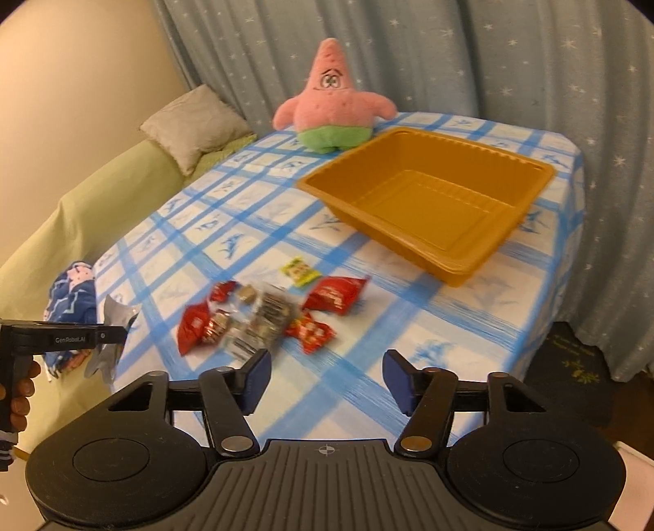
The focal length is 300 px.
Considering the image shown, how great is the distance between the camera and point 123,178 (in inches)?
47.34

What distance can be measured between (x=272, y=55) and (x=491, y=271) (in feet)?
3.739

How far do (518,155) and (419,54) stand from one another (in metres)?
0.508

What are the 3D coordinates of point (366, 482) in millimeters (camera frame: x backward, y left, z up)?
(-46, -7, -36)

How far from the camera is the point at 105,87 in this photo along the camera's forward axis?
1110 millimetres

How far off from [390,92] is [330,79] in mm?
399

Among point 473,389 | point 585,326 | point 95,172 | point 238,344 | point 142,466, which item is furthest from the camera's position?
point 95,172

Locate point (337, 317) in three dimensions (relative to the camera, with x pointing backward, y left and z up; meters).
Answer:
(-0.305, -0.011, -0.035)

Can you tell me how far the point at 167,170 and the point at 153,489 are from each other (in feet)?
5.291

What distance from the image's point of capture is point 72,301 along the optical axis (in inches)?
33.56

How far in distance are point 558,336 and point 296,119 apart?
1.116 meters

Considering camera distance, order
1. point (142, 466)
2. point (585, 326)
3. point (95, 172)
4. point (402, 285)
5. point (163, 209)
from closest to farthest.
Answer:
point (142, 466) → point (402, 285) → point (163, 209) → point (585, 326) → point (95, 172)

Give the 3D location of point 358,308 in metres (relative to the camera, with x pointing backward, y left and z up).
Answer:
(-0.306, -0.032, -0.026)

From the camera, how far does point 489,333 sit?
23.9 cm

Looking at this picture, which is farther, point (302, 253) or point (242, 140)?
point (242, 140)

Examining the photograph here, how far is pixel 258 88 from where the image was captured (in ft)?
3.875

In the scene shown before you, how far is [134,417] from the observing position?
58 mm

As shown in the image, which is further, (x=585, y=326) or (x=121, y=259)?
(x=585, y=326)

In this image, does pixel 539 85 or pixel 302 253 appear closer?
pixel 302 253

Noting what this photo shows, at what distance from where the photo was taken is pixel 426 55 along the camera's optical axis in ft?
1.854

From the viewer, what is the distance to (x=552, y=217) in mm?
306

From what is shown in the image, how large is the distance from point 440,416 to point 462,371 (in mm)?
181

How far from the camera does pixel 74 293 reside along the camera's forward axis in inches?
34.65
